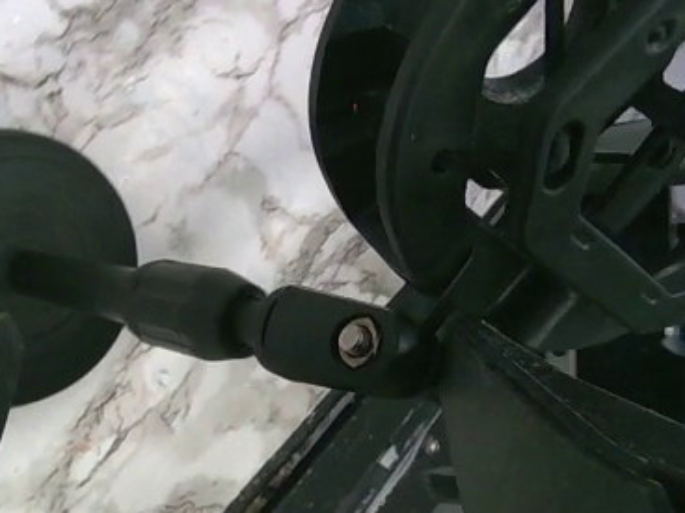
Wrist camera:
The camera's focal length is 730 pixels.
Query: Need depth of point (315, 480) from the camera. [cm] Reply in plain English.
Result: Point (315, 480) lies at roughly 43.6 cm from the camera.
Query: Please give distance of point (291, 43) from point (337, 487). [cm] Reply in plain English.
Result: From point (291, 43) to point (337, 487) it is 26.6 cm.
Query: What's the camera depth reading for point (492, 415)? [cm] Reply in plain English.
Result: The depth of point (492, 415) is 11.8 cm.
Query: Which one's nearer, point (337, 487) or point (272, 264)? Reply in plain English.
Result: Of the two, point (337, 487) and point (272, 264), the one nearest the camera is point (272, 264).
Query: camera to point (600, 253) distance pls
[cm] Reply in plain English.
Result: Looking through the camera, point (600, 253) is about 14.7 cm away.
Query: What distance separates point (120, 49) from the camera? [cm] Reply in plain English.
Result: Point (120, 49) sits 31.0 cm from the camera.
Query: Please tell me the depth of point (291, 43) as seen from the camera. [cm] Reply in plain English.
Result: The z-distance from the camera to point (291, 43) is 38.9 cm.
